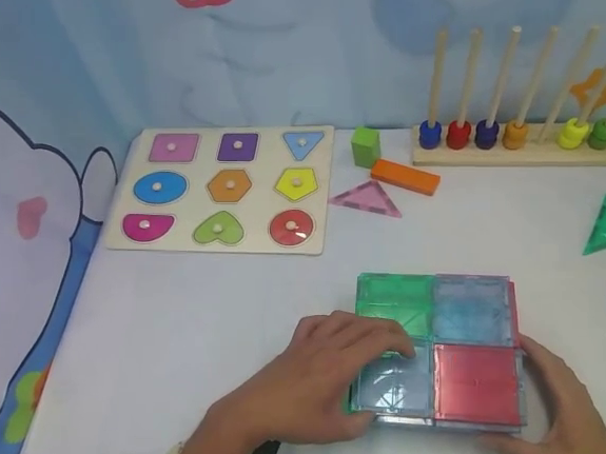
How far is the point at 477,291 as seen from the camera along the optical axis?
0.501 metres

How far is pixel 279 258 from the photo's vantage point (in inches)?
25.71

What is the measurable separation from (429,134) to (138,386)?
493mm

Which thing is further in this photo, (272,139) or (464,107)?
(272,139)

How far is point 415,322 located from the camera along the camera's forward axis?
50.1cm

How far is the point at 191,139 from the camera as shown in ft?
2.517

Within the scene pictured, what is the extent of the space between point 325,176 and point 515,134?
257mm

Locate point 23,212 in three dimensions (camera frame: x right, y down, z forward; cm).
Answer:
(-29.5, -1.7, 55.5)

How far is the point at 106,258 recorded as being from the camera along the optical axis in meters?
0.695

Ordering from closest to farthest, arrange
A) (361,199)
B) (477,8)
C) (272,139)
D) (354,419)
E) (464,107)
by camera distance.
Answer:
(354,419) → (477,8) → (464,107) → (361,199) → (272,139)

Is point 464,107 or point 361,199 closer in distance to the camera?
point 464,107

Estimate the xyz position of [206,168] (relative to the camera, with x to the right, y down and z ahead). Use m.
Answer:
(-0.138, -0.094, 0.736)

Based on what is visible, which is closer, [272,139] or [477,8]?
[477,8]

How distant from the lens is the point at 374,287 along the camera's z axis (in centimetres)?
52.7

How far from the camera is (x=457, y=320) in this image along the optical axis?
1.616 ft

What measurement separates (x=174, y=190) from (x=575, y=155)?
0.544 meters

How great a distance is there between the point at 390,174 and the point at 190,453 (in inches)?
17.16

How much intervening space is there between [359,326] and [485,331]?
134 millimetres

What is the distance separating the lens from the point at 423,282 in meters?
0.519

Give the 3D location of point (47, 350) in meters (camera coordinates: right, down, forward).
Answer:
(-0.302, 0.162, 0.623)

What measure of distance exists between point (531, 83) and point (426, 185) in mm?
185

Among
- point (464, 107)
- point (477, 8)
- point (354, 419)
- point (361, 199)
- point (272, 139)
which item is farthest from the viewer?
point (272, 139)

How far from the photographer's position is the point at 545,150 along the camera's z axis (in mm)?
638
